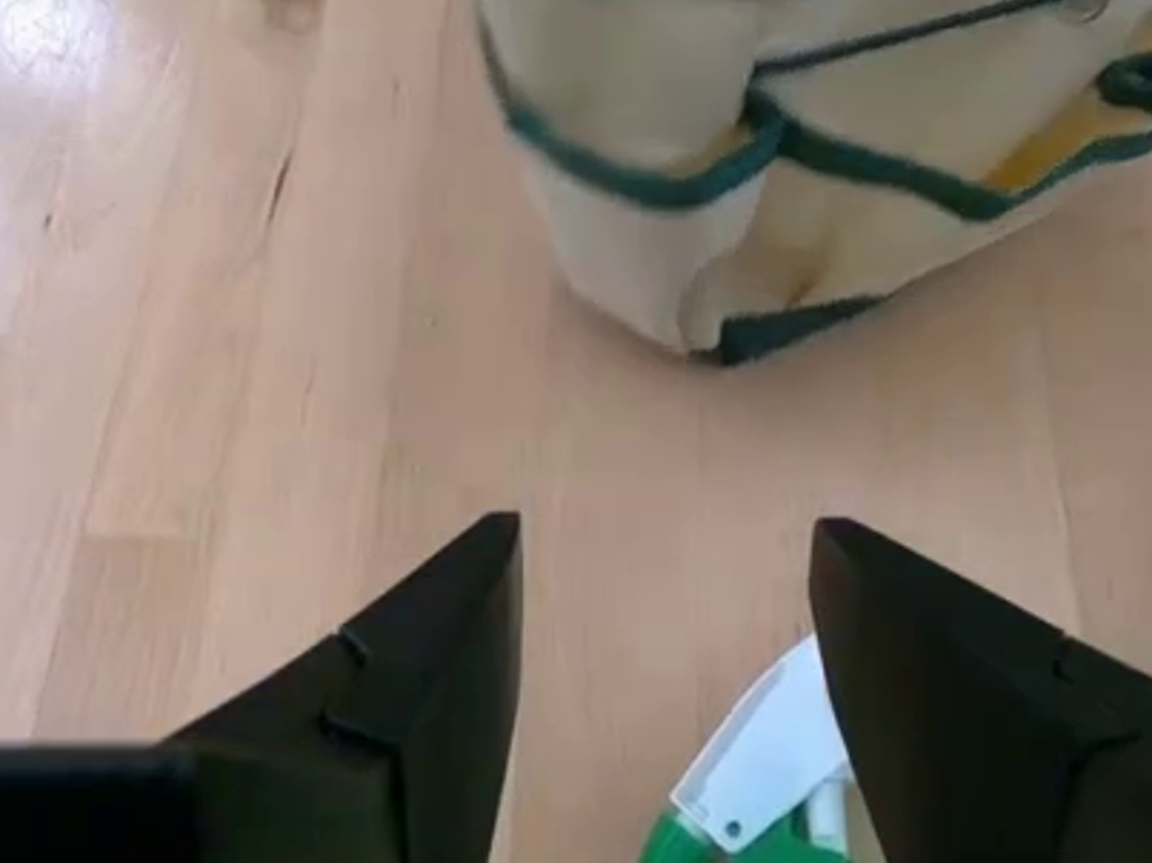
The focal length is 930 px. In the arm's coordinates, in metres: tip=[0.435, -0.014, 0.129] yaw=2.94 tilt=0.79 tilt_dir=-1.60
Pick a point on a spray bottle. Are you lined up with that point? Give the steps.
Spray bottle: pixel (781, 792)
Spot straight below the gripper: (724, 689)
Error right in the picture ≈ 0.012 m
Error up in the picture ≈ -0.025 m
Picture right, in the arm's axes = (cos(yaw), sin(yaw)) = (cos(2.94), sin(2.94)) = (-0.980, 0.200)
Picture up, in the arm's axes = (-sin(yaw), cos(yaw)) = (-0.200, -0.980)
Move = error right × picture right + error up × picture up = 0.012 × (-0.980, 0.200) + (-0.025) × (-0.200, -0.980) = (-0.007, 0.027) m
Goal = tip + move = (0.435, -0.014) + (-0.007, 0.027) = (0.428, 0.013) m
Length of the move = √((-0.007)² + 0.027²) = 0.028 m
Lined up (within 0.02 m)? 0.028 ≥ 0.02, so no
